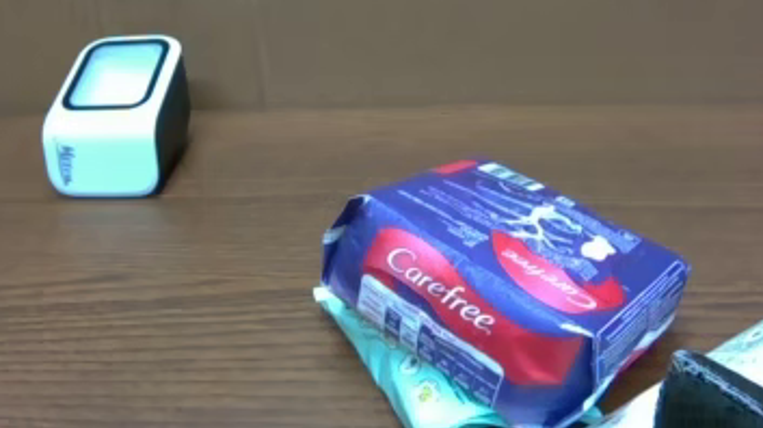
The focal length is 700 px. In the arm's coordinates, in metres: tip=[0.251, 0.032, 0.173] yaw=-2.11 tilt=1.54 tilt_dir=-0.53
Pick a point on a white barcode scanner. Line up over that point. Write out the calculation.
White barcode scanner: at (115, 126)
Spot straight below the gripper: below the image
Error right in the image ≈ -0.161 m
Error up in the image ≈ 0.388 m
Image right, in the arm's axes = (cos(yaw), sin(yaw)) = (cos(-2.11), sin(-2.11)) = (-0.513, -0.858)
Image up, in the arm's axes = (-sin(yaw), cos(yaw)) = (0.858, -0.513)
Move = error right × image right + error up × image up = -0.161 × (-0.513, -0.858) + 0.388 × (0.858, -0.513) = (0.415, -0.061) m
Target = tip + move = (0.251, 0.032) + (0.415, -0.061) = (0.666, -0.029) m
Distance to move = √(0.415² + (-0.061)²) = 0.419 m
Already lined up (within 0.02 m)? 0.419 ≥ 0.02, so no
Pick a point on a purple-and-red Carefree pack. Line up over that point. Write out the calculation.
Purple-and-red Carefree pack: at (519, 288)
Spot straight below the gripper: below the image
Error right in the image ≈ 0.069 m
Error up in the image ≈ 0.147 m
Image right, in the arm's axes = (cos(yaw), sin(yaw)) = (cos(-2.11), sin(-2.11)) = (-0.513, -0.858)
Image up, in the arm's axes = (-sin(yaw), cos(yaw)) = (0.858, -0.513)
Move = error right × image right + error up × image up = 0.069 × (-0.513, -0.858) + 0.147 × (0.858, -0.513) = (0.091, -0.135) m
Target = tip + move = (0.251, 0.032) + (0.091, -0.135) = (0.342, -0.103) m
Distance to move = √(0.091² + (-0.135)²) = 0.163 m
Already lined up (within 0.02 m)? 0.163 ≥ 0.02, so no
